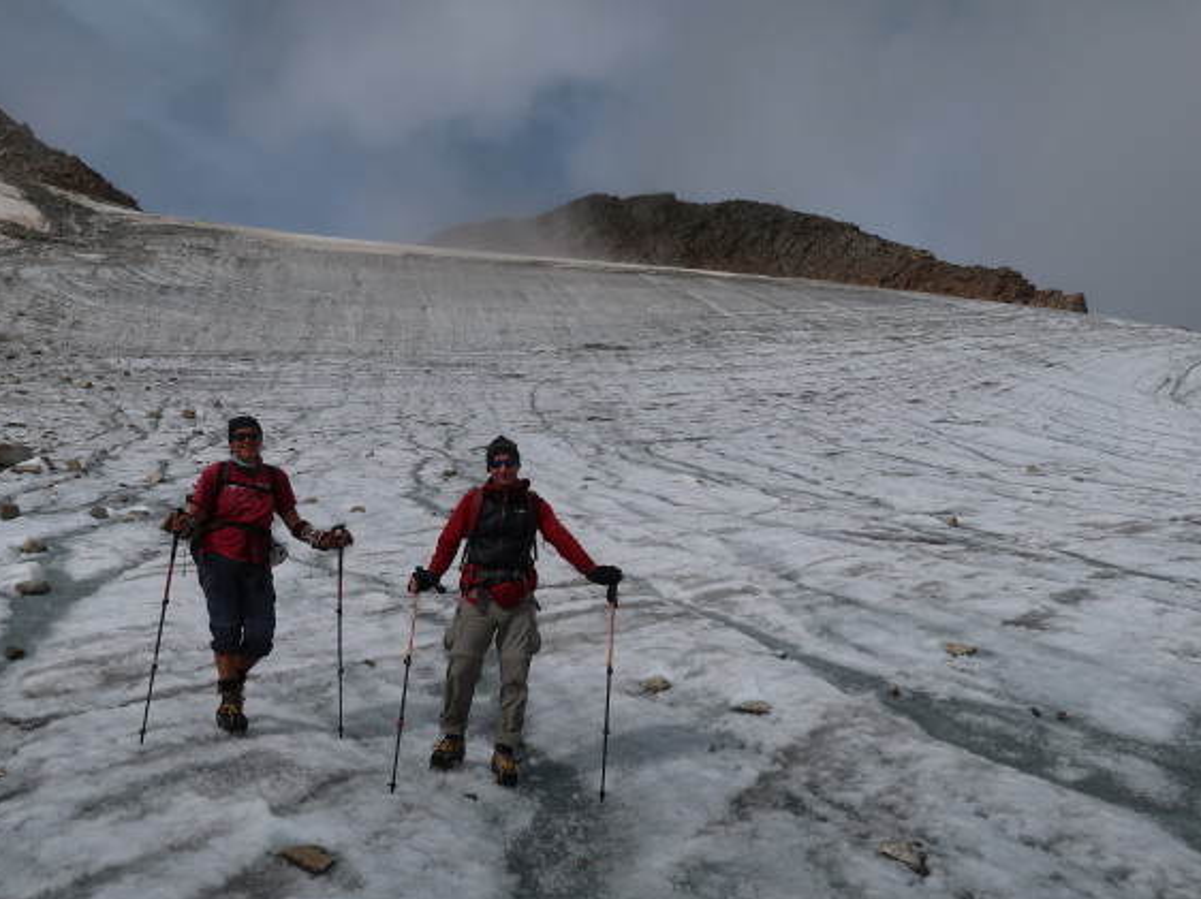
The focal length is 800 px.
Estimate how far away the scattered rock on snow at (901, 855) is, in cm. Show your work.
Opposite edges: (878, 844), (929, 871)
Physical size: about 27.6 cm
Size in pixels = sqrt((929 - 878)^2 + (871 - 844)^2) = 58 px
Depth = focal length * physical size / size in pixels = 800 * 27.6 / 58 = 380.7 cm
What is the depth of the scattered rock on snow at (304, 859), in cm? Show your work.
Opposite edges: (284, 847), (332, 869)
Physical size: about 23.8 cm
Size in pixels = sqrt((332 - 284)^2 + (869 - 847)^2) = 53 px
Depth = focal length * physical size / size in pixels = 800 * 23.8 / 53 = 359.2 cm
